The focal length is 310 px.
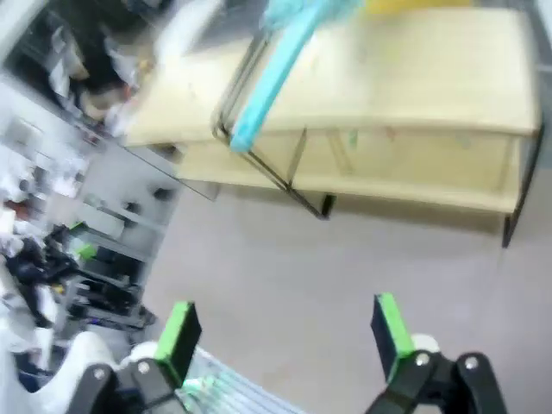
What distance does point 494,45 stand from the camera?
25.4 cm

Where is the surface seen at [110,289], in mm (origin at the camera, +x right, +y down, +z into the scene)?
(-1380, 641, 2305)

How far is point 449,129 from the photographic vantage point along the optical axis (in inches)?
10.39

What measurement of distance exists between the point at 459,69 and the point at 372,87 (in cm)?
10.5

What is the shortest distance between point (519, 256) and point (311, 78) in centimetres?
47.0

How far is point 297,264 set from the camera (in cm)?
70.5

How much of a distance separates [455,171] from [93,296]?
2822 millimetres

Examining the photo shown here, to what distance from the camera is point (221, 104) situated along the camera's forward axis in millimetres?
482

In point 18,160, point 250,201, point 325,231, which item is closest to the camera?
point 325,231

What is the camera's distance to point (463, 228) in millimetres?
519

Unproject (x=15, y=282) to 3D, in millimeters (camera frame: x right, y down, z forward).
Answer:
(-461, 123, 403)

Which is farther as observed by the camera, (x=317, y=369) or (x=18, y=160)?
(x=18, y=160)

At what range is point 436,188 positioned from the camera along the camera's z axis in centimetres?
42.2

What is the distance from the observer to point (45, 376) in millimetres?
1610

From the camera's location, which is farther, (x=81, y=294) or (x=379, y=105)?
(x=81, y=294)

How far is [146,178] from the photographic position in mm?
2943

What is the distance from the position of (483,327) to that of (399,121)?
40.3 centimetres

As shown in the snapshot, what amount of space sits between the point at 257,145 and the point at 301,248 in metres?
0.26

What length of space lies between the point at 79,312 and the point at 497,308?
7.956ft

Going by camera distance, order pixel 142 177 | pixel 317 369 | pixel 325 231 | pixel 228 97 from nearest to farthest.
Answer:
1. pixel 228 97
2. pixel 317 369
3. pixel 325 231
4. pixel 142 177

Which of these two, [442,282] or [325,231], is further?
[325,231]

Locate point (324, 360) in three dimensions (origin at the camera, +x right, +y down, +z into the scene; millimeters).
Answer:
(100, 301, 585)

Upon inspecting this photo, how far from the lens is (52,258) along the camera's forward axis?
0.44 meters
